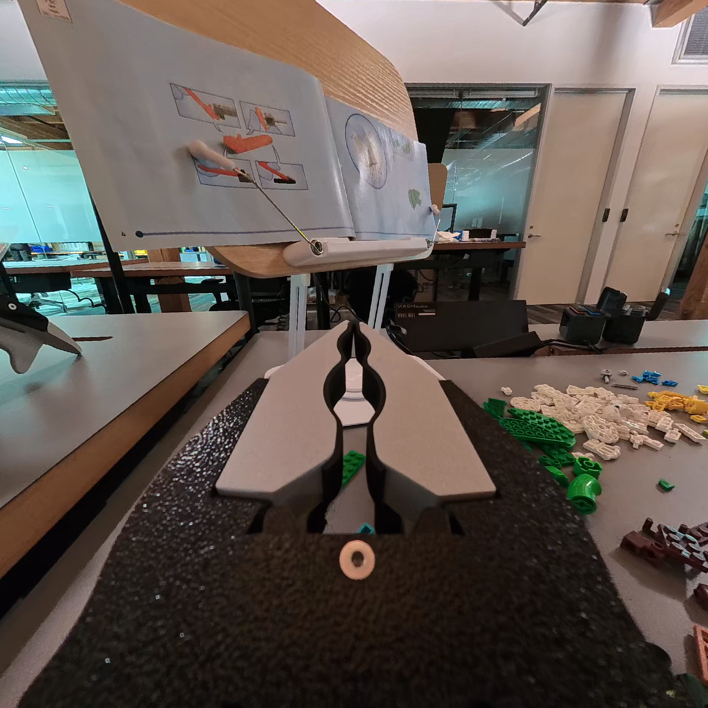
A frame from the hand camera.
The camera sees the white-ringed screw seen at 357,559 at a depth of 5.2 cm.
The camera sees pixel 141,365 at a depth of 32.1 cm.
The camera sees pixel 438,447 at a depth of 7.3 cm.
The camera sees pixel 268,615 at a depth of 4.3 cm.
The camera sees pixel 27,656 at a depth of 13.1 cm.
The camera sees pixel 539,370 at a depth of 41.2 cm.
